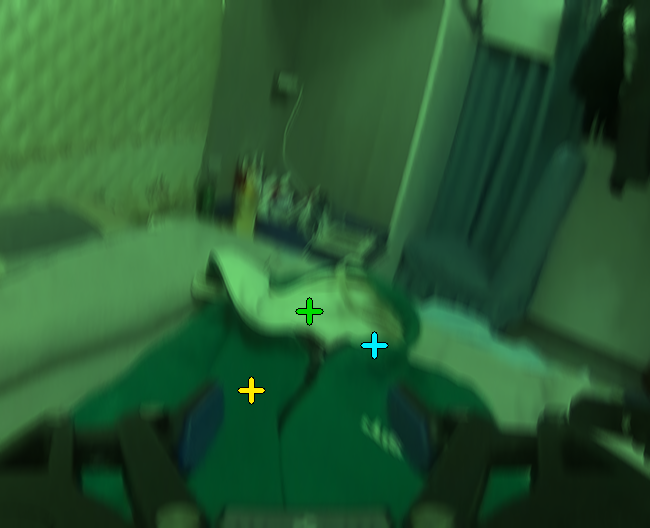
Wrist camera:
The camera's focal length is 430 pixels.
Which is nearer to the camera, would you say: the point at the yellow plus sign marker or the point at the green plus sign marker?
point at the yellow plus sign marker
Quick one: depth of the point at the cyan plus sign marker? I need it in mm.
470
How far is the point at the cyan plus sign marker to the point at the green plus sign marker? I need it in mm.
83
